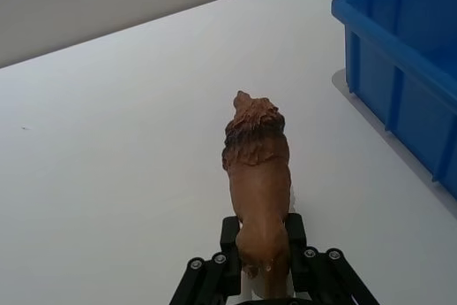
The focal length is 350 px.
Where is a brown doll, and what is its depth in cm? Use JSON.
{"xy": [255, 156], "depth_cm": 16.4}
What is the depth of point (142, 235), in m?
0.21
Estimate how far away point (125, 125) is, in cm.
28.8
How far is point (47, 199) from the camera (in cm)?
24.2
